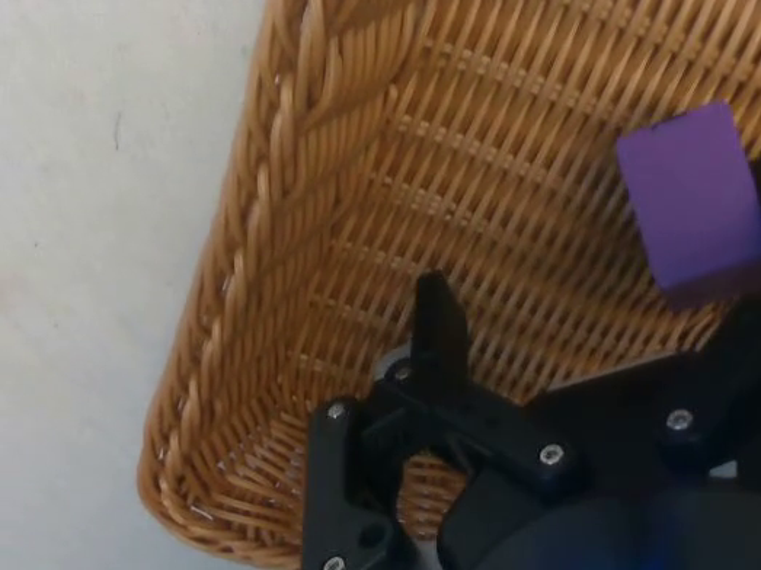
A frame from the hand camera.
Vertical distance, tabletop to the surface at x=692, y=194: 2.9 inches
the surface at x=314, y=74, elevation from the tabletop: 2.3 inches
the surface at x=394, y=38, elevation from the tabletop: 0.9 inches
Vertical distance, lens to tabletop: 10.4 inches
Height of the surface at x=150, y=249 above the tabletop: 0.0 inches
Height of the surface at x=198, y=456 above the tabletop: 2.1 inches
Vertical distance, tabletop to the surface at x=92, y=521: 0.0 inches
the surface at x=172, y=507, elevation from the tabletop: 2.5 inches
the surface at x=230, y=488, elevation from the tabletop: 1.9 inches
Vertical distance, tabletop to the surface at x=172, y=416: 2.4 inches
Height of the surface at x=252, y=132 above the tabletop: 2.4 inches
